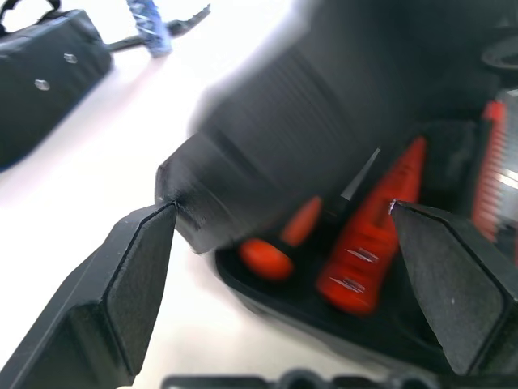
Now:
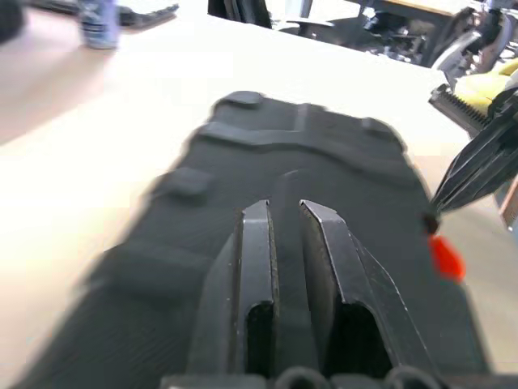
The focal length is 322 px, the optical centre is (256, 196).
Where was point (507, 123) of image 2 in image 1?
out of view
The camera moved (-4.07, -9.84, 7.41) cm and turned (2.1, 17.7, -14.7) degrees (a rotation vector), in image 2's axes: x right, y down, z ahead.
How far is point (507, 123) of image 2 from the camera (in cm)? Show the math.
Match in image 1: out of view, so can't triangulate
Depth by eye ≈ 17.2 cm
